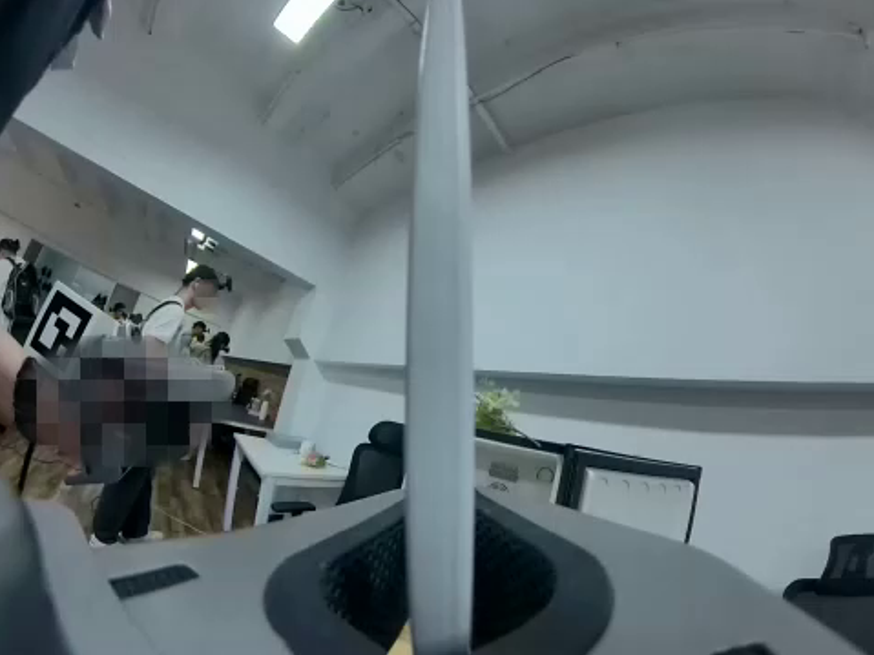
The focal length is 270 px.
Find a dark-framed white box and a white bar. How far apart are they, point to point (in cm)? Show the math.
Dark-framed white box: pixel (635, 497), depth ≈ 44.0 cm
White bar: pixel (440, 298), depth ≈ 7.2 cm
Offset across the image ≈ 46.9 cm
Depth offset = 44.0 - 7.2 = 36.8 cm
Straight-line distance = √(offset across the image² + depth offset²) = √(46.9² + 36.8²) = 59.6 cm
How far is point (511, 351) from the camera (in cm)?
118.3
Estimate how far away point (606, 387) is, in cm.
97.6
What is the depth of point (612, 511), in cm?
42.4
